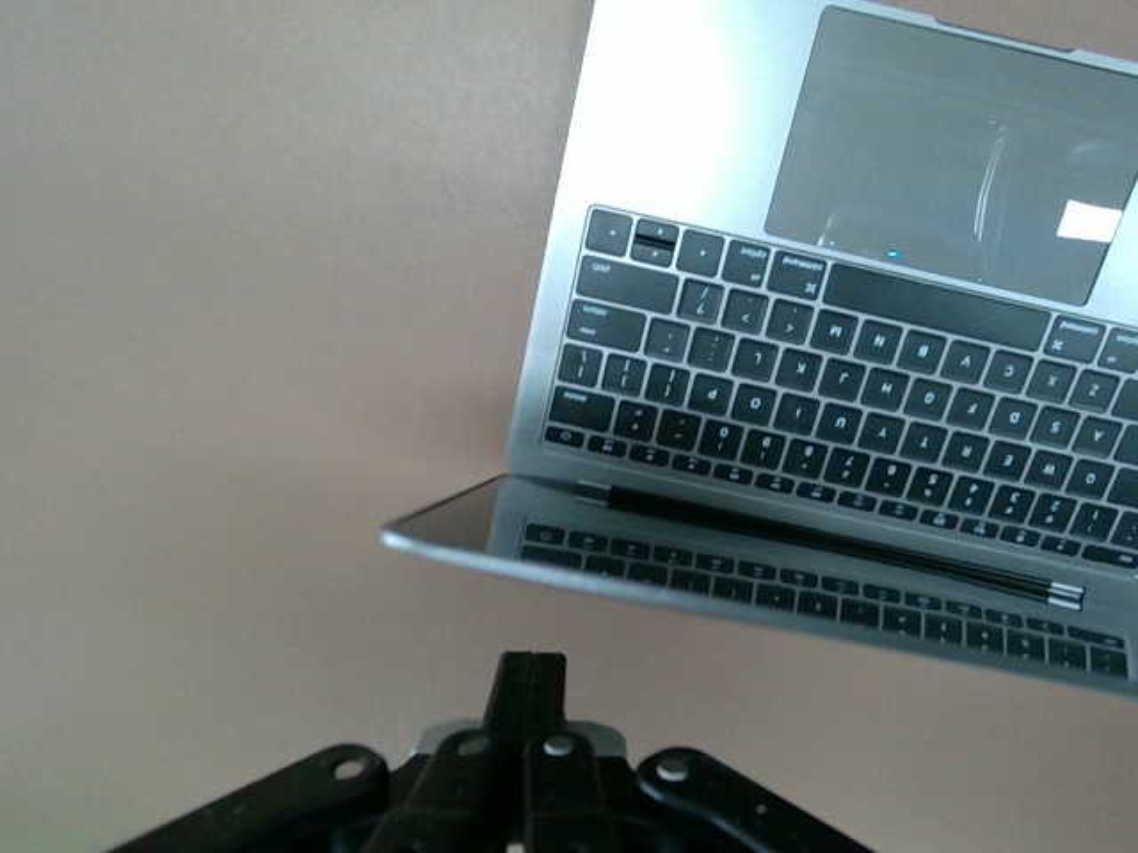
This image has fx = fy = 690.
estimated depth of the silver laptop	28.3cm.
